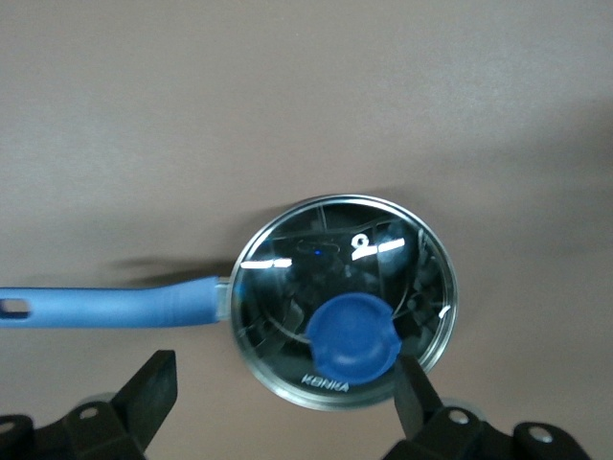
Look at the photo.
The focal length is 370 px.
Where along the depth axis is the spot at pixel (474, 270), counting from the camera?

The photo places the spot at pixel (474, 270) at a depth of 36.7 cm.

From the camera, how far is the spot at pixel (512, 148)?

The distance from the camera to the spot at pixel (512, 148) is 34.6 cm.

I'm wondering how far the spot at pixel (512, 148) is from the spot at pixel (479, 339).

Going straight from the spot at pixel (479, 339) to the spot at pixel (512, 148) covers 19.4 cm.

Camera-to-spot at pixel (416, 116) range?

The camera is separated from the spot at pixel (416, 116) by 33.7 cm.

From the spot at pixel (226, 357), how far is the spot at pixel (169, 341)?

The spot at pixel (226, 357) and the spot at pixel (169, 341) sit about 5.9 cm from each other.

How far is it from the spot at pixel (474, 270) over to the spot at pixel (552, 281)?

Measured point to point, the spot at pixel (474, 270) and the spot at pixel (552, 281) are 8.3 cm apart.

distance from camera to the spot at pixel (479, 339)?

The z-distance from the camera to the spot at pixel (479, 339) is 38.2 cm.

